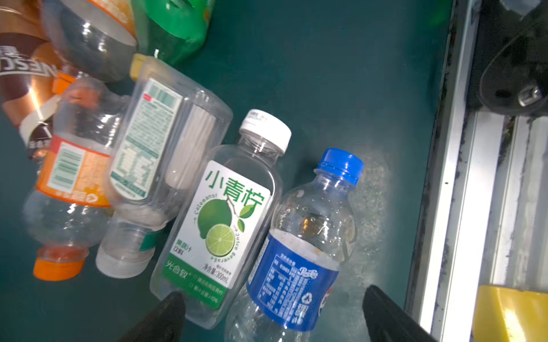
Which sits in front relative to the camera, pixel <130, 285> or pixel <468, 99>? Format: JSON -> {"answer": "pixel <468, 99>"}
Estimate the distance between the camera and pixel <108, 52>. Give it in mm. A rough figure will do. Format: JSON -> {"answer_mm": 156}
What distance separates pixel <181, 56> from the camera? Give it in mm. A rough figure will do. Format: JSON -> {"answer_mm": 170}
